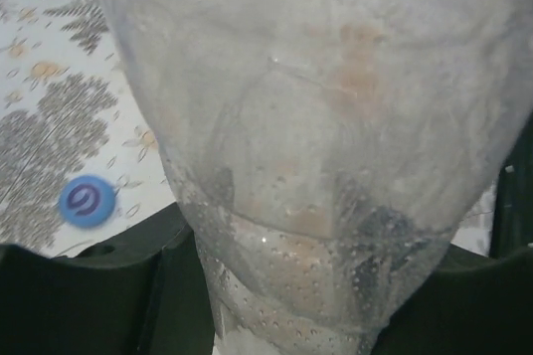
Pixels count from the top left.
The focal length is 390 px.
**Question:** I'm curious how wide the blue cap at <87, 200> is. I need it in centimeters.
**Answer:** approximately 3.2 centimeters

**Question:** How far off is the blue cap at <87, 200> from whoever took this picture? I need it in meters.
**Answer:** approximately 0.232 meters

